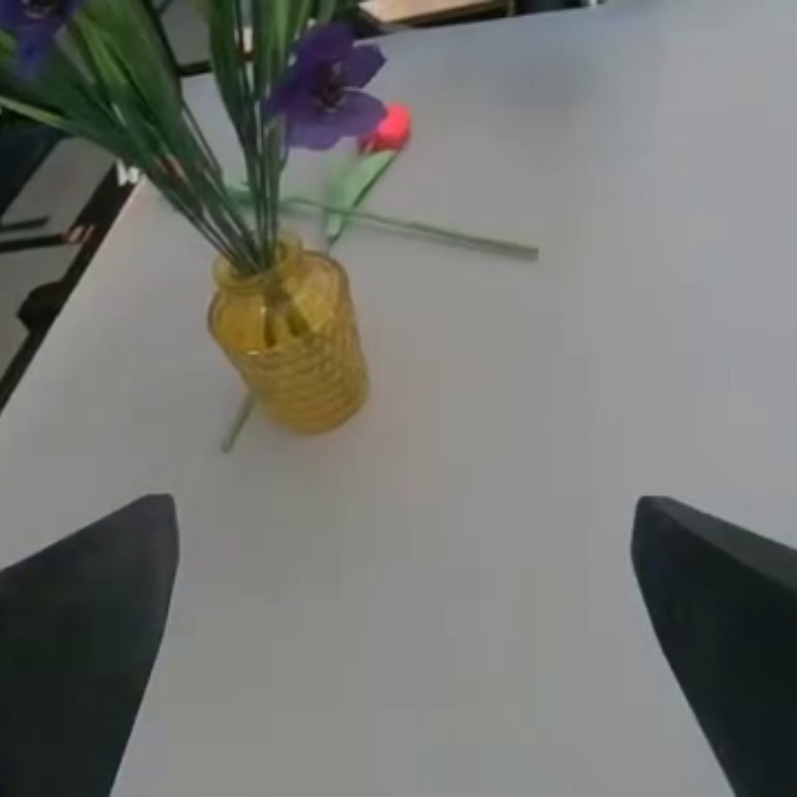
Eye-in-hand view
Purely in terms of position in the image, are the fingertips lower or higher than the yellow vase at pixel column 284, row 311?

Lower

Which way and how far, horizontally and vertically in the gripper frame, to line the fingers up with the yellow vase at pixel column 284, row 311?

Left: 39 millimeters / down: 22 millimeters

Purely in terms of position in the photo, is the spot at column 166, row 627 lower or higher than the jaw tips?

Lower

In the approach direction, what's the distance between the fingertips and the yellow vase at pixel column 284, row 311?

236 millimeters

